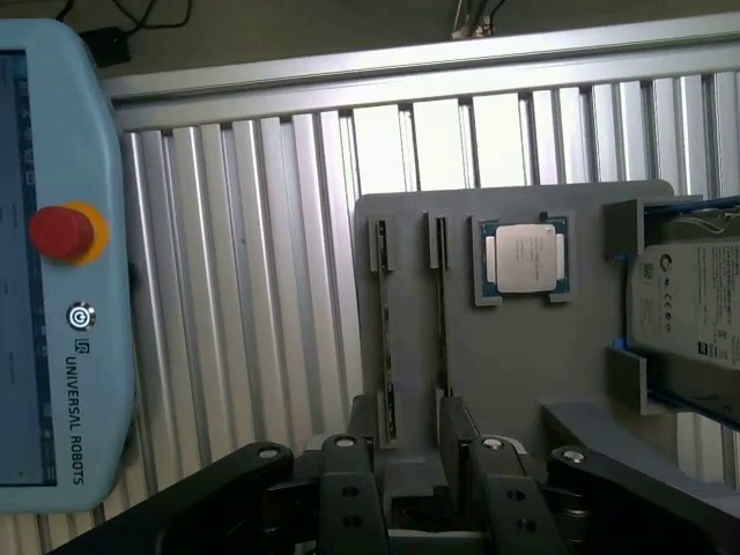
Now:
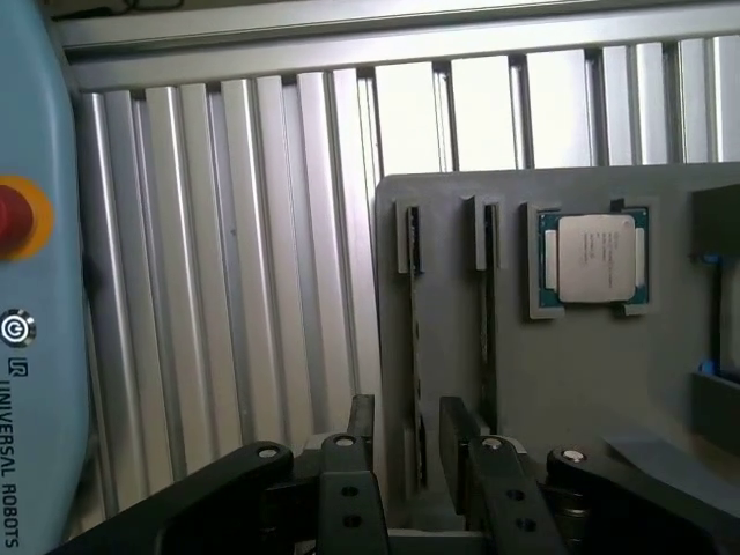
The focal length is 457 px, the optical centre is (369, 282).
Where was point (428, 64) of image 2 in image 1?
[395, 106]
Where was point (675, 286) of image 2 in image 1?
[592, 279]
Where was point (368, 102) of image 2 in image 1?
[348, 136]
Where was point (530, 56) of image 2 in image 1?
[475, 98]
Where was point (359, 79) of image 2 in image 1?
[340, 118]
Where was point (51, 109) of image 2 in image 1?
[106, 150]
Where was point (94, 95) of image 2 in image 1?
[132, 134]
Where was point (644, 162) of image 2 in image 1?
[567, 181]
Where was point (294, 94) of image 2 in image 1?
[289, 130]
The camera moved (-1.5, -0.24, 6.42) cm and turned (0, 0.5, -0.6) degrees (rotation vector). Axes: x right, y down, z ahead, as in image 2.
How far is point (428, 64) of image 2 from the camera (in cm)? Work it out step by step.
In image 1: (395, 106)
Lens distortion: small
With the camera's turn undone = (395, 106) rotated by (0, -0.5, 0.6) degrees = (393, 106)
Disparity in y = 106 − 64 = 42 px
Pixels from centre = 106 − 282 = -176 px
Depth = (focal length × move down − pixels from centre × move ahead) / disparity = (457 × (-0.24) − (-176) × 6.42) / 42 = (-109.68 − (-1129.92)) / 42 = 1020.24 / 42 = 24.3 cm
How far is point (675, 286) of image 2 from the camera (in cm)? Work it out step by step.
In image 1: (592, 279)
Lens distortion: small
With the camera's turn undone = (592, 279) rotated by (0, -0.5, 0.6) degrees = (587, 281)
Disparity in x = 587 − 675 = -88 px
Pixels from centre = 587 − 369 = 218 px
Depth = (focal length × move right − pixels from centre × move ahead) / disparity = (457 × (-1.5) − 218 × 6.42) / (-88) = (-685.5 − 1399.56) / (-88) = -2085.06 / (-88) = 23.7 cm
